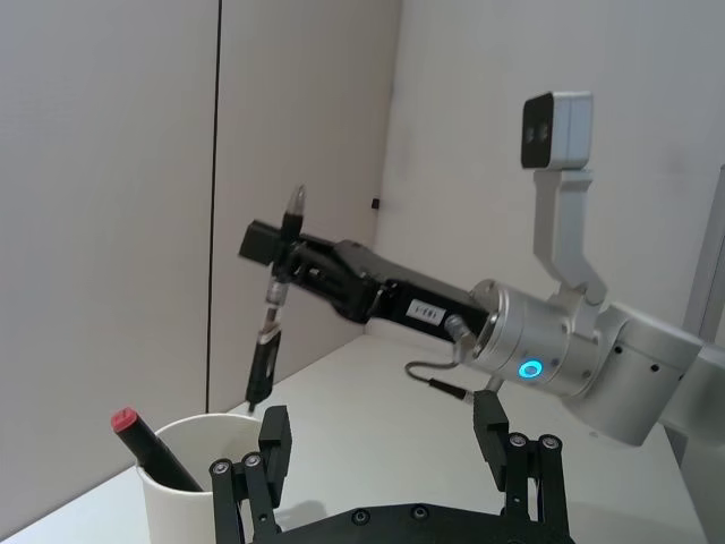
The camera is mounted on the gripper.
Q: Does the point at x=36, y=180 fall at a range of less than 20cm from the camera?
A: no
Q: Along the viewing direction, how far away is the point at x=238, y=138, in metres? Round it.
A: approx. 0.48m
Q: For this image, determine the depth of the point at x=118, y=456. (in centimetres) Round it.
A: approx. 40cm
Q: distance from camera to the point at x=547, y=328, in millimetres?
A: approx. 271mm
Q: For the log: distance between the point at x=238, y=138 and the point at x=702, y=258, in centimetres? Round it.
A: approx. 66cm
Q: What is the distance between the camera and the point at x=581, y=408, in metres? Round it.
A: approx. 0.29m
